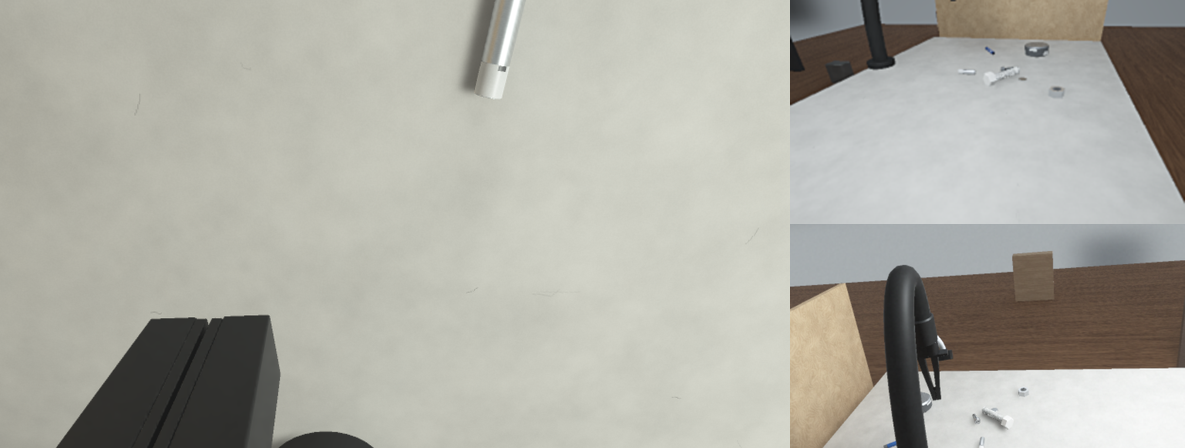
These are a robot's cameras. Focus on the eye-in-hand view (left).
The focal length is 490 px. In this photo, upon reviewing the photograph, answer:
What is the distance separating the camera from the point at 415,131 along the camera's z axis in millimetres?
263

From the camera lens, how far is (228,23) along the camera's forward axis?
0.238 metres

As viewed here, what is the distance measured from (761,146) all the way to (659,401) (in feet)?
0.616

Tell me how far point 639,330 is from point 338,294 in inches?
7.88

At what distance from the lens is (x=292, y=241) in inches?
11.34

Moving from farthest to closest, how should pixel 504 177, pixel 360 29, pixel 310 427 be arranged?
1. pixel 310 427
2. pixel 504 177
3. pixel 360 29

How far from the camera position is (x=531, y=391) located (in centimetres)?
34.2

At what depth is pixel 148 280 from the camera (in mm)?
295

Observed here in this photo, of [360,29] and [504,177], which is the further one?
[504,177]

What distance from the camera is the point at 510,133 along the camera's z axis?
0.265 m

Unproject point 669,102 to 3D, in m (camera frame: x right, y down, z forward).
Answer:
(0.147, -0.065, 0.261)

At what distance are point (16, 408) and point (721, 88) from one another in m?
0.480

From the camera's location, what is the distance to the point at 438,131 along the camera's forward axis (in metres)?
0.264

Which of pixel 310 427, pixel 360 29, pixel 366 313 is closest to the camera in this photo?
pixel 360 29

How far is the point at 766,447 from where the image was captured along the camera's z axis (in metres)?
0.373

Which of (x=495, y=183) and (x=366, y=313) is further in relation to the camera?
(x=366, y=313)

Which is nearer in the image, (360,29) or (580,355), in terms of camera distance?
(360,29)

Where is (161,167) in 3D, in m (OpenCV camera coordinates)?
(-0.127, -0.031, 0.267)

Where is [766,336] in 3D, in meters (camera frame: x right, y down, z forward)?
(0.251, 0.075, 0.329)

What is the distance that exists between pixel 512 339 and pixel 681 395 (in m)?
0.137

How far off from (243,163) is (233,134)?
0.016 metres

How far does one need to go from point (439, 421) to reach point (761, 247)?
23.8 cm

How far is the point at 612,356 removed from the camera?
332 mm
